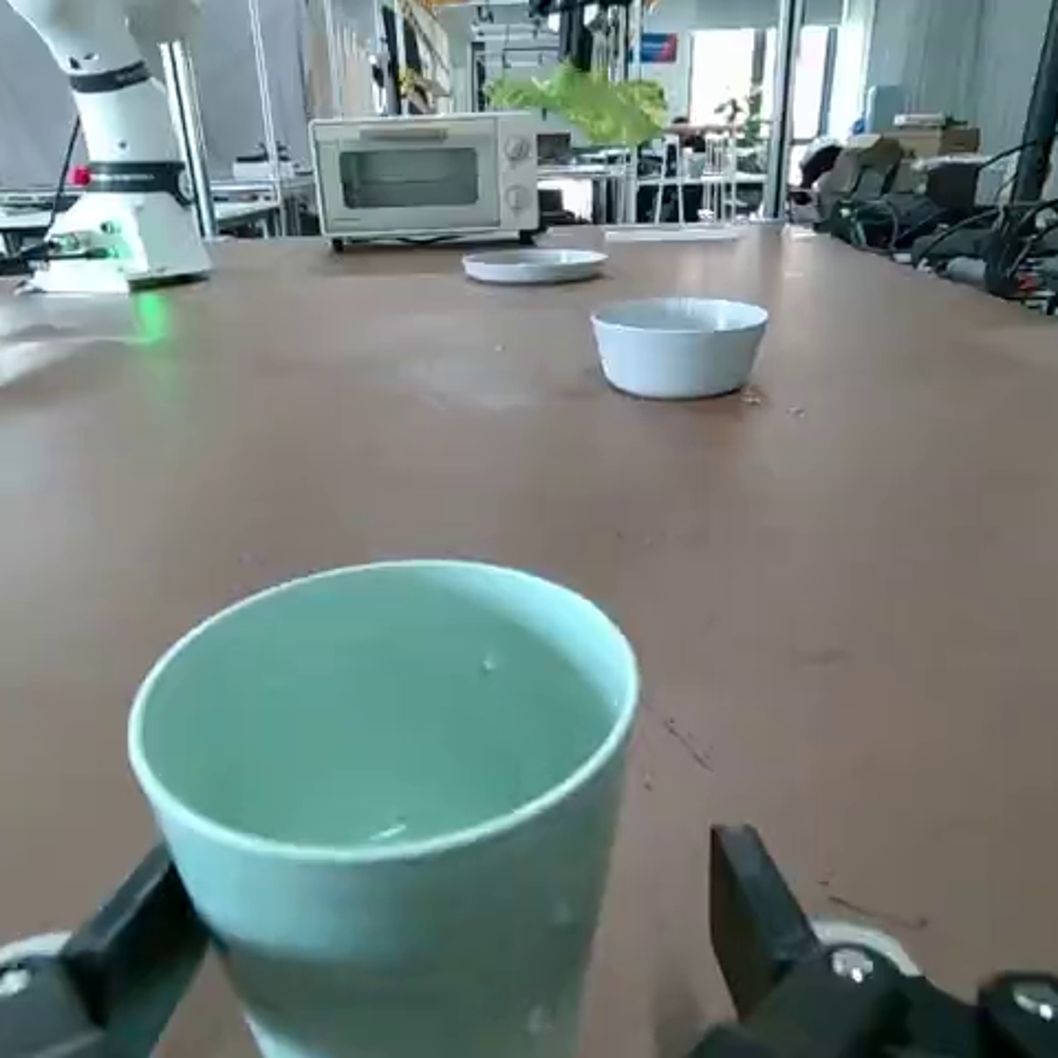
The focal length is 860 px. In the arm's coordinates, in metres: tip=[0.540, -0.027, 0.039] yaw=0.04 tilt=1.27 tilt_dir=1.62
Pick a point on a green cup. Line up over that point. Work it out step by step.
Green cup: at (382, 783)
Spot straight below the gripper: (477, 990)
Gap right in the picture ~ -0.017 m
Gap up in the picture ~ 0.010 m
Picture right, in the arm's axes = (cos(yaw), sin(yaw)) = (cos(0.04), sin(0.04)) = (0.999, 0.040)
Picture up, in the arm's axes = (-sin(yaw), cos(yaw)) = (-0.040, 0.999)
Move = gap right * picture right + gap up * picture up = -0.017 * (0.999, 0.040) + 0.010 * (-0.040, 0.999) = (-0.017, 0.009) m
Target = tip + move = (0.540, -0.027) + (-0.017, 0.009) = (0.523, -0.018) m
Length of the move = sqrt((-0.017)**2 + 0.009**2) = 0.019 m
Lined up before moving (within 0.02 m)? 0.019 < 0.02, so yes
